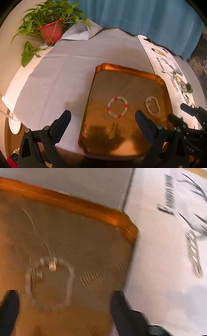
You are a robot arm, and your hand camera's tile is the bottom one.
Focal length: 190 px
Query: At what distance from the camera does the spot at pixel (197,243) appear?
Result: around 25.3 cm
Query: At what distance from the camera does the spot at pixel (62,332) appear?
Result: around 16.0 cm
Query: At what distance from the camera does the printed sheet near (200,226) appear?
Result: around 27.6 cm
